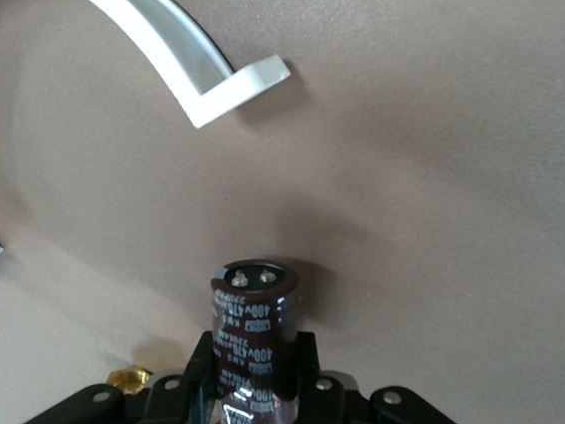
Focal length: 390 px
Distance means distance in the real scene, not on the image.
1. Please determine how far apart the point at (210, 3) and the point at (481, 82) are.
The direct distance between the point at (210, 3) and the point at (481, 82) works out to 8.5cm.
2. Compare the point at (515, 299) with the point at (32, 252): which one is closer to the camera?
When the point at (515, 299) and the point at (32, 252) are compared by distance to the camera, the closer is the point at (515, 299).
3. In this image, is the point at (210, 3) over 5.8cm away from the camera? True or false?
true
